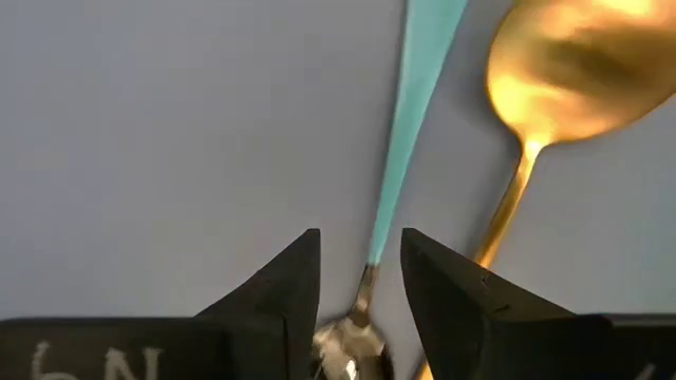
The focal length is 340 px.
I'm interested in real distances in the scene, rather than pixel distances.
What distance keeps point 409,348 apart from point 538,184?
0.082 m

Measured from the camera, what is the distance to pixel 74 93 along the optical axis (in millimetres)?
138

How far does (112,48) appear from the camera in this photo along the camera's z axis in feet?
0.427

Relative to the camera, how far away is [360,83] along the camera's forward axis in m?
0.117

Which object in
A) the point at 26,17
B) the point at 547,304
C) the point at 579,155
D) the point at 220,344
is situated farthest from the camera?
the point at 26,17

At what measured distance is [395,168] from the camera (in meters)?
0.122

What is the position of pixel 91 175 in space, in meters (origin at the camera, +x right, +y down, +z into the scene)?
(-0.105, -0.005, 0.147)

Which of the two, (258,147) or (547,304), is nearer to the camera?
(547,304)

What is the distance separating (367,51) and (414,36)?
1.6 cm

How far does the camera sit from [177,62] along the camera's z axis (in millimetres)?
127

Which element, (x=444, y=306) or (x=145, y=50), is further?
(x=145, y=50)

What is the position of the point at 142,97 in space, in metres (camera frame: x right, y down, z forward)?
(-0.075, -0.035, 0.133)

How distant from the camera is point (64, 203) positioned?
15.3 cm

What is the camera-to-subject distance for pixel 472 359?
0.065m

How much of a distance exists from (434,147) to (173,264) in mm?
120

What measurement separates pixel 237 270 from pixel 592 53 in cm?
14.2

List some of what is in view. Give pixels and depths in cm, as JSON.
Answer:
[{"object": "dark-bowled spoon", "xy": [407, 137], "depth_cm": 11.9}, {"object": "gold spoon", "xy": [555, 73], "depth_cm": 9.5}]

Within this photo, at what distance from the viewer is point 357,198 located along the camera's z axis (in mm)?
128
